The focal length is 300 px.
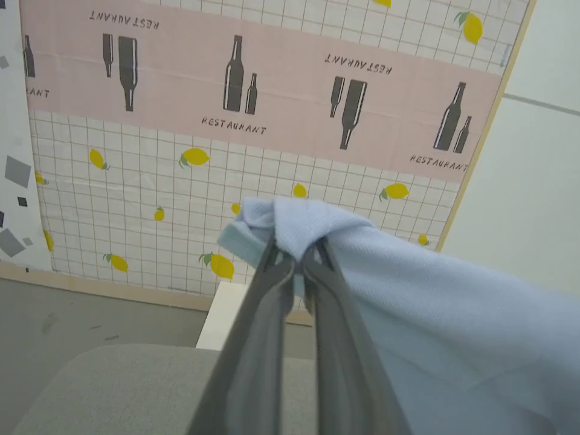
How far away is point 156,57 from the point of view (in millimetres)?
719

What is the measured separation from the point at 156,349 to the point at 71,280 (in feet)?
2.416

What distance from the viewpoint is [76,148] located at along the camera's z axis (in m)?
0.813

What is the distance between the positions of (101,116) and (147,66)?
19.4 centimetres

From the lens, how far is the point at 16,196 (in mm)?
871

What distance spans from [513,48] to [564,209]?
0.738 m

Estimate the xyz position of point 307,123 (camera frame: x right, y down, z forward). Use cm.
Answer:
(4.7, -25.9, 79.8)

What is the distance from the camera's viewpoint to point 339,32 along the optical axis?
70.9cm

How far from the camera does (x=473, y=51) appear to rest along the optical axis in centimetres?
73.5

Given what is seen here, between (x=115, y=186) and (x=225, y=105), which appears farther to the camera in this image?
(x=115, y=186)

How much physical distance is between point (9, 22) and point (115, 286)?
2.673 feet

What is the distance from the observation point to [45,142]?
31.69 inches

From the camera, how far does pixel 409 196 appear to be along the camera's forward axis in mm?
889

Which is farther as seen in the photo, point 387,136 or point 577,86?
point 577,86

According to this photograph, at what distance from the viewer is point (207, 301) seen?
1.043 m

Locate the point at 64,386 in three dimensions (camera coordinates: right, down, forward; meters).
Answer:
(-0.328, 0.247, 0.417)

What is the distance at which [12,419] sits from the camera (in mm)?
653

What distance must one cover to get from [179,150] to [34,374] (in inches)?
28.31

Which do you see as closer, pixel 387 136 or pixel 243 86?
pixel 243 86

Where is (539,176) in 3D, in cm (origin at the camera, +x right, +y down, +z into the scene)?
(91.6, -15.2, 105.6)

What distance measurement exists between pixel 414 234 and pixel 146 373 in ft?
2.642
